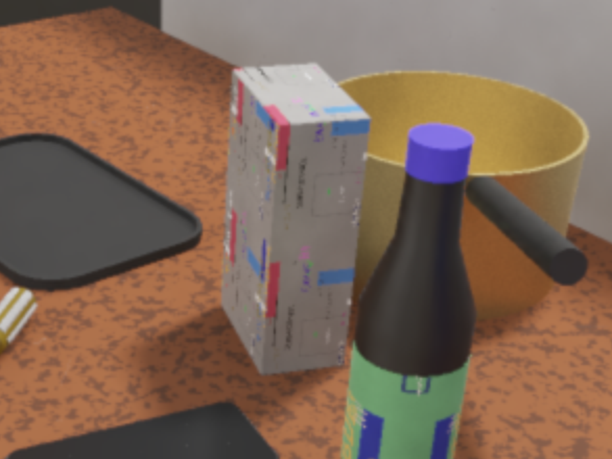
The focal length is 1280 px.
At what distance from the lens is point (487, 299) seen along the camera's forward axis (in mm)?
918

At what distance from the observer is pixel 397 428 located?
0.654 meters

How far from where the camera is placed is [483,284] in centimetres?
91.1

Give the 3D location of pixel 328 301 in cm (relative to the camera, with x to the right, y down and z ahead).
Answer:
(1.5, 4.6, 82.8)

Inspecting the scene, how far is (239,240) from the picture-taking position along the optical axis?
0.858m

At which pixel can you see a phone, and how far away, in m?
[130, 453], 0.738 m

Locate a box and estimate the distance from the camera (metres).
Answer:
(291,215), 0.789 metres

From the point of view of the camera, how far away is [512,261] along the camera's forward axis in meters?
0.910

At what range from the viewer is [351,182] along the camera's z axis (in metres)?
0.793

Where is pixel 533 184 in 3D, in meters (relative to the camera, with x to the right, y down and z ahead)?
(0.153, -0.030, 0.885)

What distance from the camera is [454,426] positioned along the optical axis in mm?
669

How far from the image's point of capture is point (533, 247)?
73.8cm
